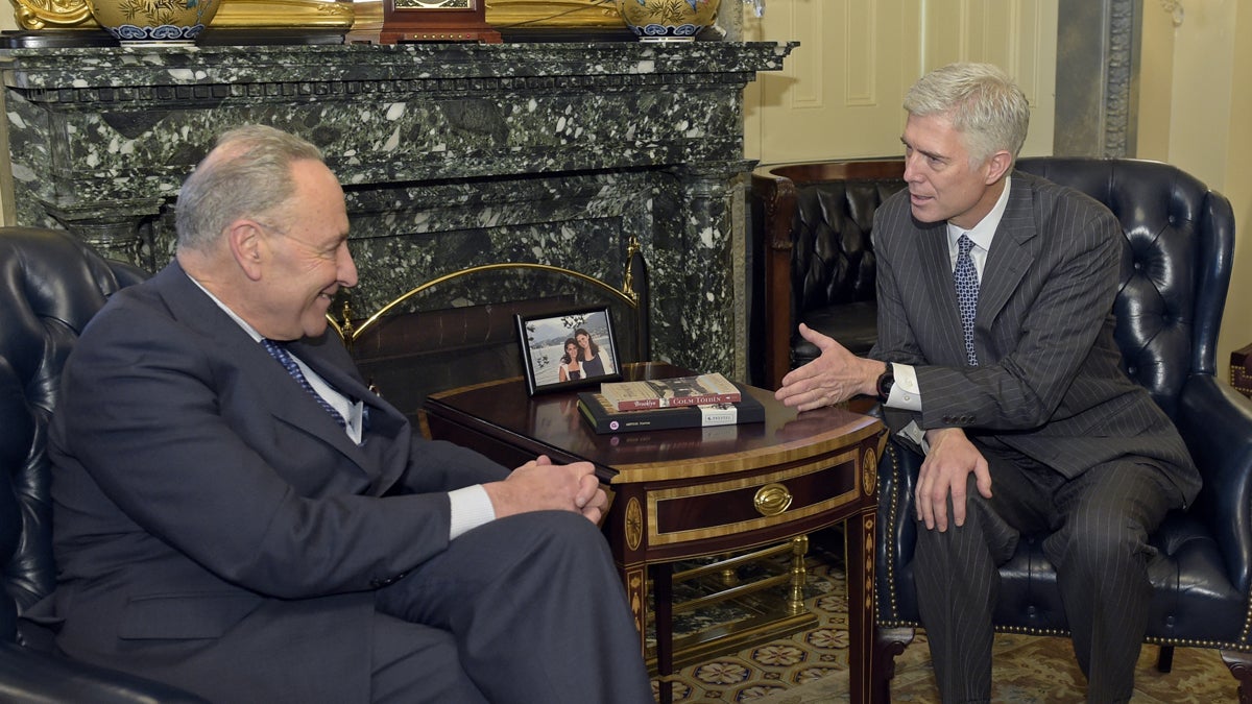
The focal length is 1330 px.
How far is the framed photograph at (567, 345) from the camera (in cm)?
289.8
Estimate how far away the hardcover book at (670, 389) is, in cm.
262.7
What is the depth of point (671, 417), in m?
2.568
